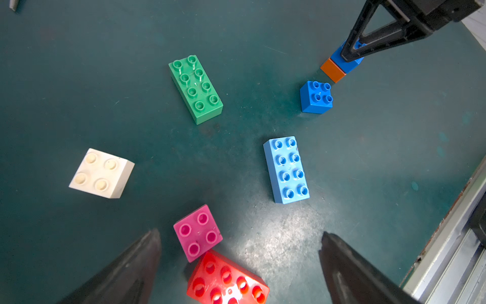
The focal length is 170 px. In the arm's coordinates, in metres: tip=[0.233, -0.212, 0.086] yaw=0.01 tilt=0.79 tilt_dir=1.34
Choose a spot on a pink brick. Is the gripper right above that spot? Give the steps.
Pink brick: at (197, 233)
Where the gripper would land: (223, 226)
Error right in the image ≈ -0.025 m
Error up in the image ≈ -0.002 m
Image right, in the arm's axes = (cos(yaw), sin(yaw)) = (cos(0.01), sin(0.01)) = (1.000, 0.010)
Image up, in the arm's axes = (-sin(yaw), cos(yaw)) = (-0.010, 1.000)
Move = error right × image right + error up × image up = -0.025 × (1.000, 0.010) + (-0.002) × (-0.010, 1.000) = (-0.025, -0.002) m
Goal = tip + move = (0.233, -0.212) + (-0.025, -0.002) = (0.208, -0.214) m
Distance to move = √((-0.025)² + (-0.002)²) = 0.025 m
Lined up (within 0.02 m)? 0.025 ≥ 0.02, so no
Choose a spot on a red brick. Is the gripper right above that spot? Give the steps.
Red brick: at (227, 281)
Where the gripper would land: (223, 226)
Error right in the image ≈ 0.001 m
Error up in the image ≈ -0.036 m
Image right, in the arm's axes = (cos(yaw), sin(yaw)) = (cos(0.01), sin(0.01)) = (1.000, 0.010)
Image up, in the arm's axes = (-sin(yaw), cos(yaw)) = (-0.010, 1.000)
Move = error right × image right + error up × image up = 0.001 × (1.000, 0.010) + (-0.036) × (-0.010, 1.000) = (0.001, -0.036) m
Goal = tip + move = (0.233, -0.212) + (0.001, -0.036) = (0.234, -0.248) m
Distance to move = √(0.001² + (-0.036)²) = 0.036 m
Lined up (within 0.02 m)? 0.036 ≥ 0.02, so no
